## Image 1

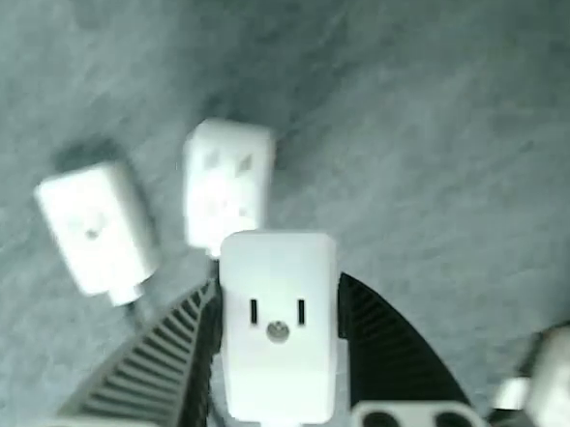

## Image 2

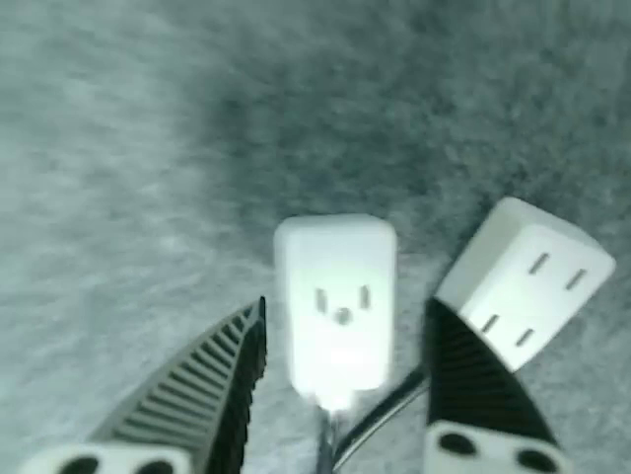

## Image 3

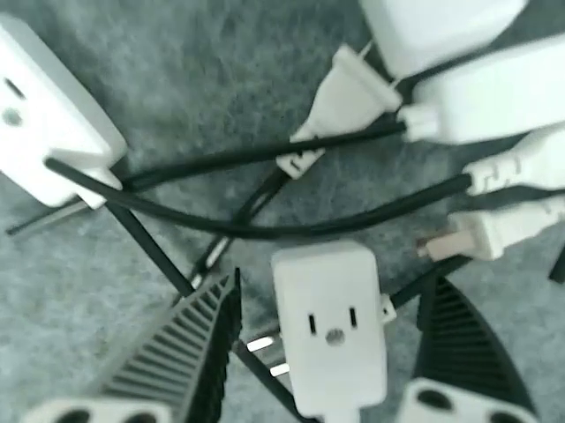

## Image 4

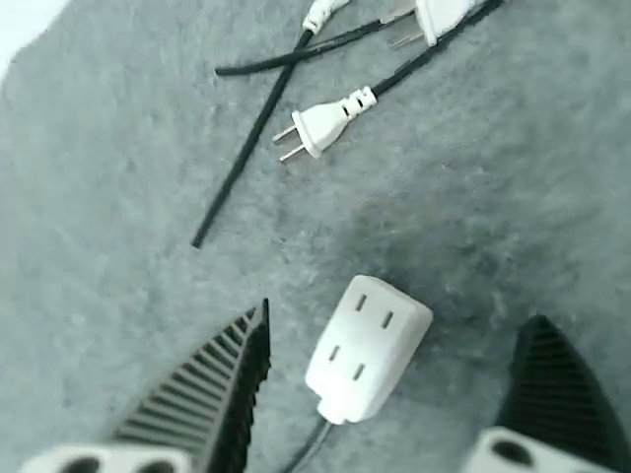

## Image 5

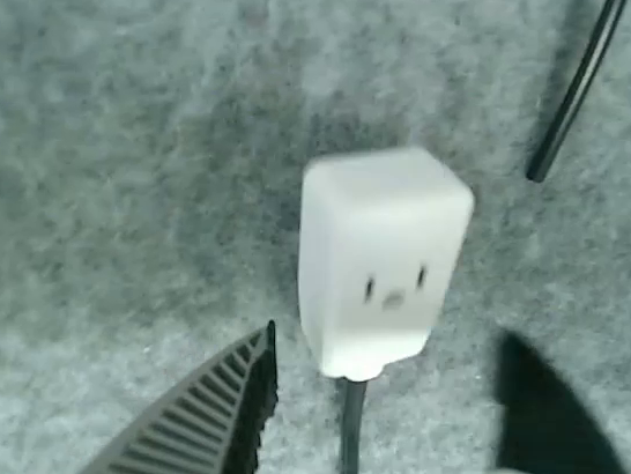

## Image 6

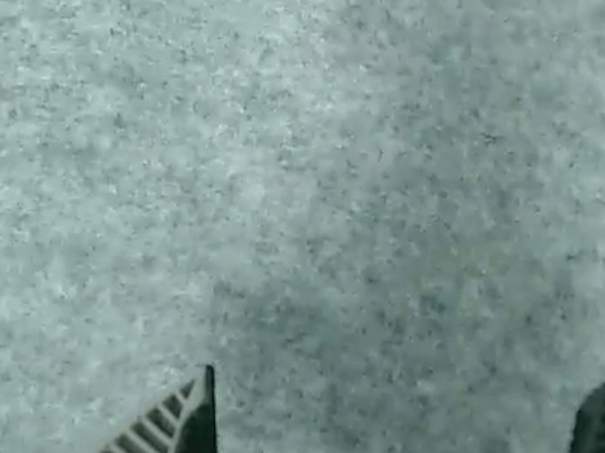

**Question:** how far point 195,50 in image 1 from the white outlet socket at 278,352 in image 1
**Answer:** 0.117 m

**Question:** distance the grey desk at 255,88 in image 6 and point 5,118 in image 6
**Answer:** 0.059 m

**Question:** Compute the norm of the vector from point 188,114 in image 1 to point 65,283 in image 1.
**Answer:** 0.102 m

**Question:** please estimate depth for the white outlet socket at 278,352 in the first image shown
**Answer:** 0.117 m

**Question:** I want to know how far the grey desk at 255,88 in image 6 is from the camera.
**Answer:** 0.171 m

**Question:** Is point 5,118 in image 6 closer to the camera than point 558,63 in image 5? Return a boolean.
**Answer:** False

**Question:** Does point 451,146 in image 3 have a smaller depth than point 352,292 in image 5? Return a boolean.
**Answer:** False

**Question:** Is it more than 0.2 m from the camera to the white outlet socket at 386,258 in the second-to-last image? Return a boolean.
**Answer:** False

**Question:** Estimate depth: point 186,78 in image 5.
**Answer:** 0.108 m

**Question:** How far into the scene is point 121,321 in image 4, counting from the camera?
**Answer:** 0.257 m

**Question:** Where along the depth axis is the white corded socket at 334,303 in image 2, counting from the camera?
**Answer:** 0.116 m

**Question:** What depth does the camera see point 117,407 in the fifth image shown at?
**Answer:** 0.138 m

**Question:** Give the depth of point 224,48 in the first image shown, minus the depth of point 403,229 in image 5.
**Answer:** 0.070 m

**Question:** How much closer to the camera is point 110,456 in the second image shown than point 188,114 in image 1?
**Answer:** 0.106 m

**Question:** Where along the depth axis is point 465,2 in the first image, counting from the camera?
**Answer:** 0.164 m

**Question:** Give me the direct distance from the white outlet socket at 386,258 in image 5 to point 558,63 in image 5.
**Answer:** 0.066 m

